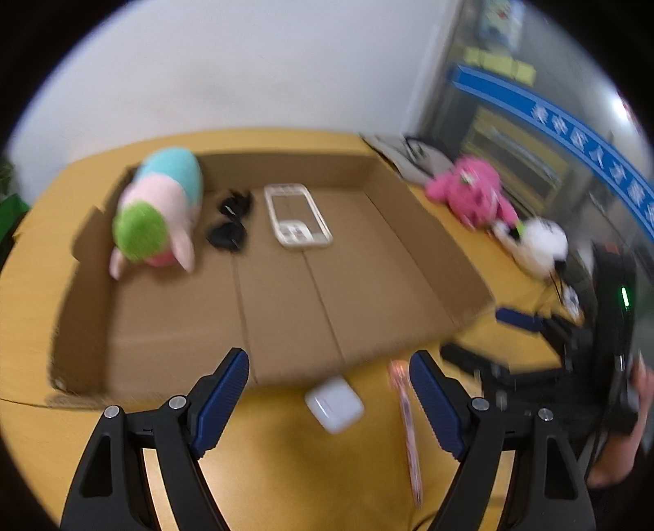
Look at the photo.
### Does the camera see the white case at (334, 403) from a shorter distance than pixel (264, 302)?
Yes.

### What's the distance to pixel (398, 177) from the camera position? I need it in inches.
Maybe 15.1 in.

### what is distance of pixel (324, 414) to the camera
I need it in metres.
0.196 m.

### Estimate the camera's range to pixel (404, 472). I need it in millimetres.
Pixel (404, 472) sits about 182 mm away.

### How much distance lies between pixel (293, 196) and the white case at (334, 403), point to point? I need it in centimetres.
Estimated: 34.2 cm.

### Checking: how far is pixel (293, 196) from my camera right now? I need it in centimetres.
I'd estimate 41.8 cm.

